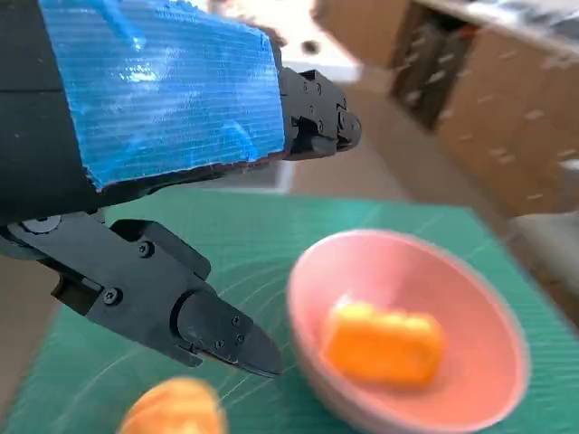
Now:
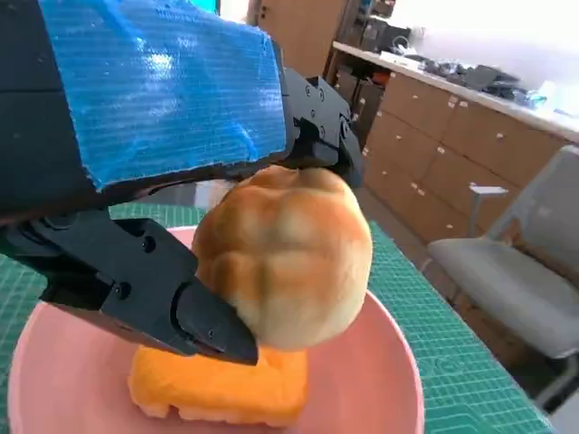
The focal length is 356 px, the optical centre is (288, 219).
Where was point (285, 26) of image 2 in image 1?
out of view
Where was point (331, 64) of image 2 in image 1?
[409, 20]
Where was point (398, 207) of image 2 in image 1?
[479, 175]
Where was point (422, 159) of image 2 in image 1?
[509, 124]
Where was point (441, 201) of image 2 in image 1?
[528, 169]
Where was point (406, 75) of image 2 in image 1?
[494, 31]
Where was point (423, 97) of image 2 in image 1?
[514, 56]
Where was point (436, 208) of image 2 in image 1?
[522, 177]
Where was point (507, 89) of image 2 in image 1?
out of view
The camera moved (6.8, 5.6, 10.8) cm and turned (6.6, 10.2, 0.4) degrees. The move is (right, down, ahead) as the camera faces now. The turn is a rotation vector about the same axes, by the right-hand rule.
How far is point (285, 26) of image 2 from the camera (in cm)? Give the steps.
In image 1: out of view, so can't triangulate
Depth ≈ 303.8 cm
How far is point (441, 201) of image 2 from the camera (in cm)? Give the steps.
In image 1: (528, 169)
Lens distortion: small
With the camera's turn undone = (528, 169) rotated by (-6.6, -10.2, -0.4) degrees = (443, 212)
Shift in y = 212 − 201 = 11 px
Pixels from centre = 212 − 219 = -7 px
Depth = (focal length × move down − pixels from centre × move ahead) / shift = (356 × 5.6 − (-7) × 10.8) / 11 = (1993.6 − (-75.6)) / 11 = 2069.2 / 11 = 188.1 cm
